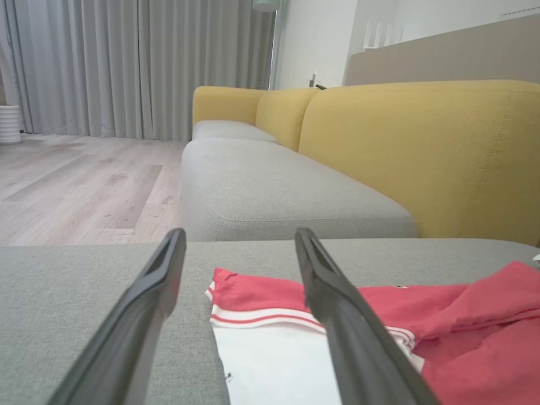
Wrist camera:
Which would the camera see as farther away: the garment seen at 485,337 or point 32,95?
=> point 32,95
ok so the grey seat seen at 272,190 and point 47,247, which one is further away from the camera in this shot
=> The grey seat seen at 272,190 is farther.
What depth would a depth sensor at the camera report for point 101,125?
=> Approximately 10.2 ft.
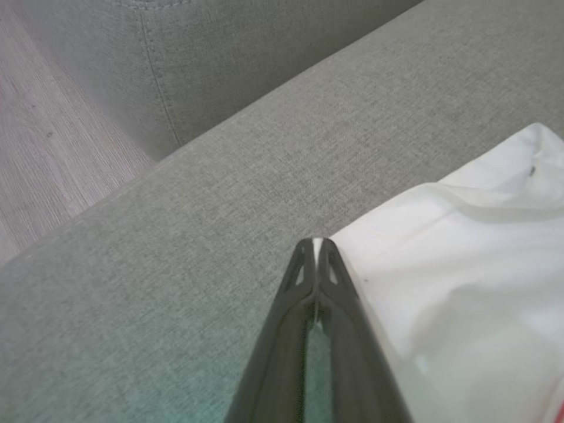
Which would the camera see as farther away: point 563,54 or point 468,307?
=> point 563,54
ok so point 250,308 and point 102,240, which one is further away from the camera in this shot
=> Point 102,240 is farther.
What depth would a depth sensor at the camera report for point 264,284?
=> Approximately 0.3 ft.
